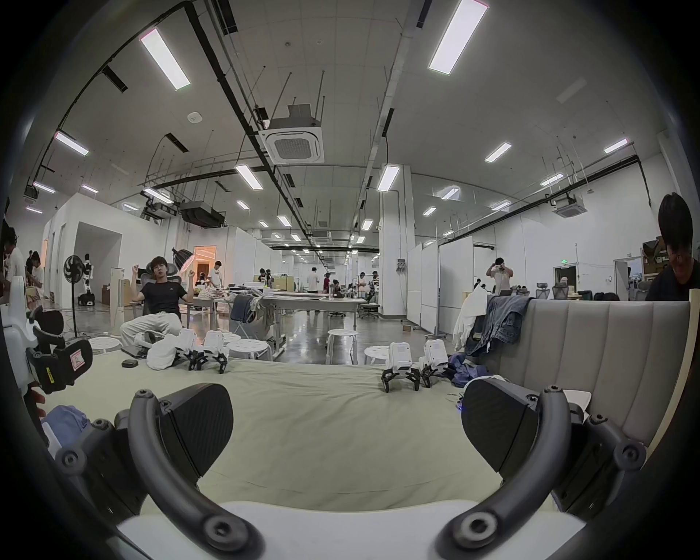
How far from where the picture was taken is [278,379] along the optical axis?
0.79 metres

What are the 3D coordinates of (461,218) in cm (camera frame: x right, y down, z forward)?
(454.6, -255.5, 749.0)

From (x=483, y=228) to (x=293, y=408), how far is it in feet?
30.31

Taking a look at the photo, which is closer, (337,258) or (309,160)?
(309,160)

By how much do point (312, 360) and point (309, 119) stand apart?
12.073 ft

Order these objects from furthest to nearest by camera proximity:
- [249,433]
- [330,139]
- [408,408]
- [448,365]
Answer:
[330,139], [448,365], [408,408], [249,433]

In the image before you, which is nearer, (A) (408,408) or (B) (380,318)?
(A) (408,408)

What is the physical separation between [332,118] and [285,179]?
10.124 feet

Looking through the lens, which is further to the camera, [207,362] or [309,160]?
[309,160]

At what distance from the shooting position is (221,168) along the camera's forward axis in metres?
5.40

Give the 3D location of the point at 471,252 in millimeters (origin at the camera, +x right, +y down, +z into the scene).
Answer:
(1955, -453, 2979)

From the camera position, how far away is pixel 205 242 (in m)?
6.28

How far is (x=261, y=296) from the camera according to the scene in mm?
2397

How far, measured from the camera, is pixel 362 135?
4832 millimetres

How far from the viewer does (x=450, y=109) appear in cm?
339.5

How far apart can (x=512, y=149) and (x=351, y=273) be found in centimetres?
685.9

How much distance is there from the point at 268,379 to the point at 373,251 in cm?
675.5

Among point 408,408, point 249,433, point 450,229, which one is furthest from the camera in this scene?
point 450,229

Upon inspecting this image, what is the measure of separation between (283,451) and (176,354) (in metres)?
0.79

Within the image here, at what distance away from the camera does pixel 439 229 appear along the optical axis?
7.66 metres

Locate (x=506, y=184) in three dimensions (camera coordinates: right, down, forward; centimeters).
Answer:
(600.5, -369.6, 595.4)

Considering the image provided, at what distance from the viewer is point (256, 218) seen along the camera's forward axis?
24.438 ft

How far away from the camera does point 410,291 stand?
5.42 metres
